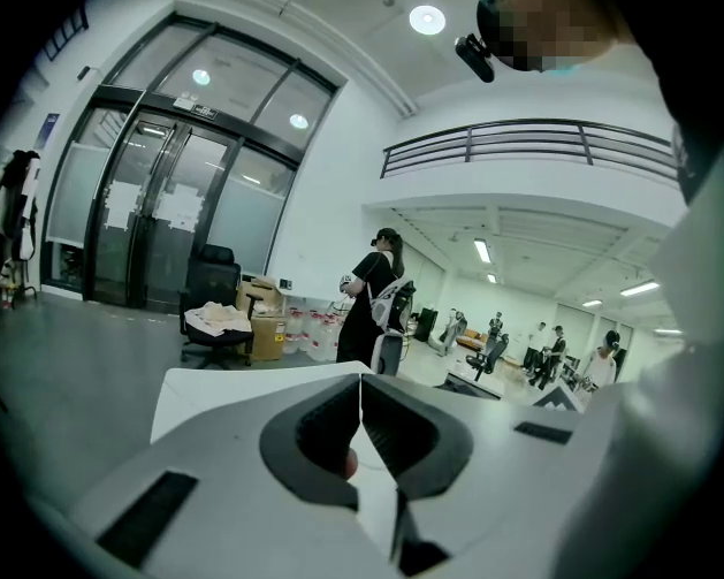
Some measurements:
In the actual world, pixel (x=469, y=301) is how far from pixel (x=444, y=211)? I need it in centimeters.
369.8cm
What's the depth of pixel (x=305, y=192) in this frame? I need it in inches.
86.2in
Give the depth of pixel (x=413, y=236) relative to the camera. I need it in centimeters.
395.1cm
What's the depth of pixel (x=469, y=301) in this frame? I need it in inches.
201.8in
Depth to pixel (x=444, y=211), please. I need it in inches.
101.8in
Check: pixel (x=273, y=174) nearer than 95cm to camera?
no
